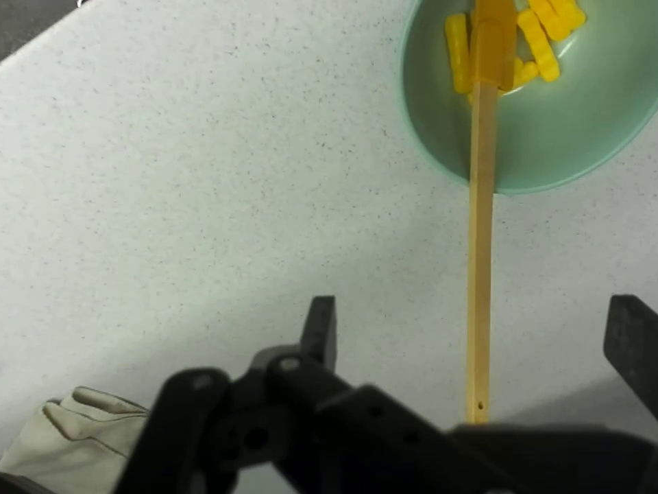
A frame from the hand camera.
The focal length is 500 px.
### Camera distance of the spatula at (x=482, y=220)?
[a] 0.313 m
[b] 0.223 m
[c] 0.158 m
a

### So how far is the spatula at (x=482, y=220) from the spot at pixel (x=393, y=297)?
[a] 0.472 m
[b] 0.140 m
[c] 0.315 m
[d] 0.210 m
d

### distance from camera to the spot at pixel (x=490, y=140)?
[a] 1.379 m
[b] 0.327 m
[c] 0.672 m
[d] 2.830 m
b

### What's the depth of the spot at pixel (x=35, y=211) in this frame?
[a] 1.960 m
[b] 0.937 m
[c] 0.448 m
c

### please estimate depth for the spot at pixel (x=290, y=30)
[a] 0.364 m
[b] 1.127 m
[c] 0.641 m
a

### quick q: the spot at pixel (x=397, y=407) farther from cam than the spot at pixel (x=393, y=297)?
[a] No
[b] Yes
a

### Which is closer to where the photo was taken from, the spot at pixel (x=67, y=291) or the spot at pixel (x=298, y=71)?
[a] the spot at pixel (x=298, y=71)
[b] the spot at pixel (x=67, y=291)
a

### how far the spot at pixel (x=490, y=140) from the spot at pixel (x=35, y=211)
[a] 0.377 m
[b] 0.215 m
a

